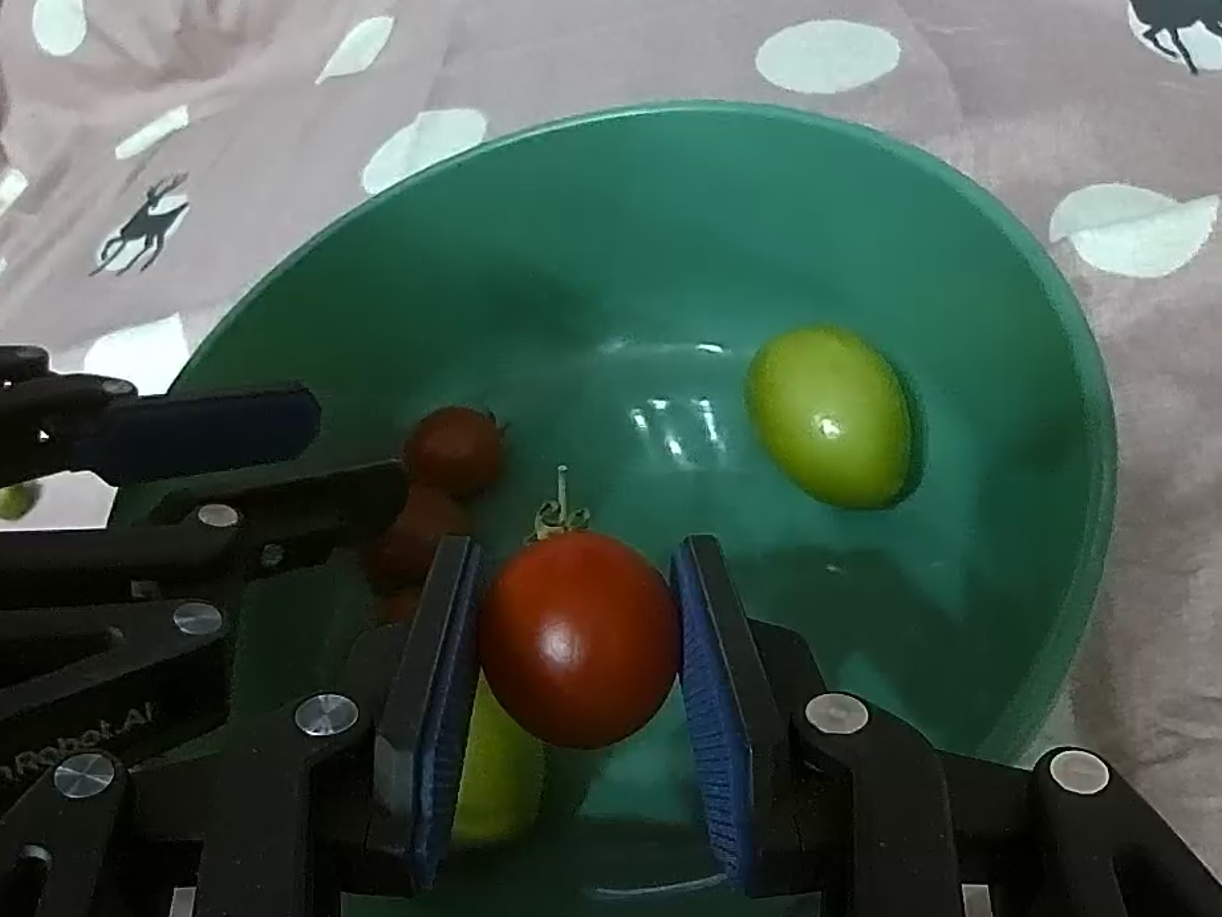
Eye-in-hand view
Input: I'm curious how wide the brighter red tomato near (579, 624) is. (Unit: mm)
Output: about 28 millimeters
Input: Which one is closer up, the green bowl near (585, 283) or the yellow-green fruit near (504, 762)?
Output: the yellow-green fruit
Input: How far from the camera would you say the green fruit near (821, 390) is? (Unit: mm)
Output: about 187 millimeters
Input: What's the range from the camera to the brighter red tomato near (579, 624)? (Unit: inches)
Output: about 4.0 inches
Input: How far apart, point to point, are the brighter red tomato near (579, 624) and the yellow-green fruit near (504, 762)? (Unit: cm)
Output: about 7.4 centimeters
